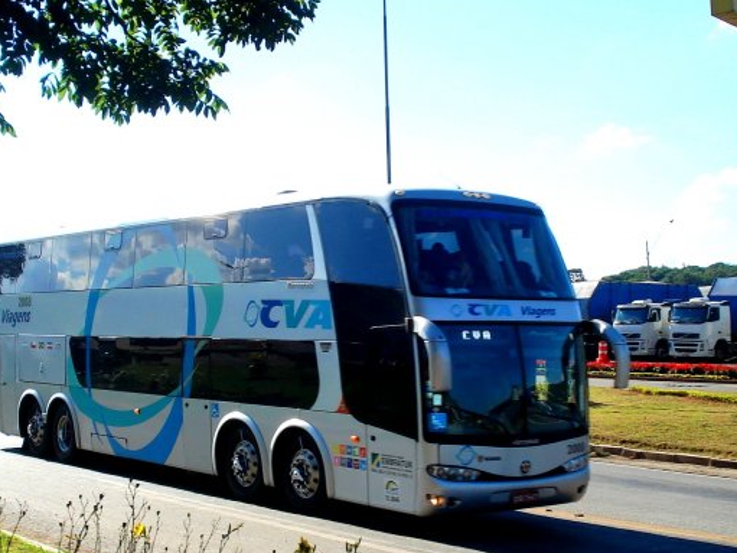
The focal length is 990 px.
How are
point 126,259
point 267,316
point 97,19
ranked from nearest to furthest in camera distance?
point 97,19
point 267,316
point 126,259

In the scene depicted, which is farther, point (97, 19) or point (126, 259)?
point (126, 259)

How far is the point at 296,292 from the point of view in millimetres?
12301

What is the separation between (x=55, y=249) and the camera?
1736 cm

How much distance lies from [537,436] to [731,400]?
15.4m

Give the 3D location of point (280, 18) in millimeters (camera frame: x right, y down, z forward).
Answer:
(-774, -2272, 8674)

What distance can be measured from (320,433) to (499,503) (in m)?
2.42

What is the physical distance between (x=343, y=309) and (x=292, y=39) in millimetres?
3751

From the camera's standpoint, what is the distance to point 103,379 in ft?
52.4

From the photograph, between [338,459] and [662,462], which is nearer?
[338,459]

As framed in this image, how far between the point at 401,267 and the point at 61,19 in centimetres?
455

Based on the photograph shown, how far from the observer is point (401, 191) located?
1123 centimetres

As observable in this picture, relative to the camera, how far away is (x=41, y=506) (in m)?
12.4

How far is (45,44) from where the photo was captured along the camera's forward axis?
7713 millimetres

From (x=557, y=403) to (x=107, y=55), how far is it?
6048 millimetres

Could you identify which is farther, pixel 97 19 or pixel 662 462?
pixel 662 462

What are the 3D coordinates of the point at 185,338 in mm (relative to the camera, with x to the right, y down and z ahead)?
(-2630, 891, 14162)

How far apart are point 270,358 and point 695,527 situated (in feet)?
17.8

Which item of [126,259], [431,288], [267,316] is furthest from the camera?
[126,259]

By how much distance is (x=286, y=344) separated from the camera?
12367 mm

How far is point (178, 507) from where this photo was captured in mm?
12526

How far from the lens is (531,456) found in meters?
10.7

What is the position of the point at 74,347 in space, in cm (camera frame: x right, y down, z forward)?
(-500, 120, 1669)
